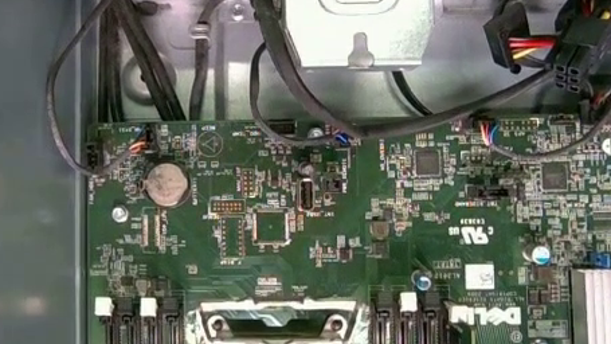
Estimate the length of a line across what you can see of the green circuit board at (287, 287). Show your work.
Physical size ≈ 22.5 cm
Edge pixels: (88, 286), (569, 289)
Apparent size = sqrt((569 - 88)^2 + (289 - 286)^2) = 481 px
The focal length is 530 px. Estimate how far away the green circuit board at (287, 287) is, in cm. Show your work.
Distance from the camera = focal length * physical size / apparent size = 530 * 22.5 / 481 = 24.8 cm
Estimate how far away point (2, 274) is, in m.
0.180
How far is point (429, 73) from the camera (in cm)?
26.4
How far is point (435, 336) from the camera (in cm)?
24.1
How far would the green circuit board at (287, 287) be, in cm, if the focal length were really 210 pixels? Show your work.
Distance from the camera = focal length * physical size / apparent size = 210 * 22.5 / 481 = 9.8 cm
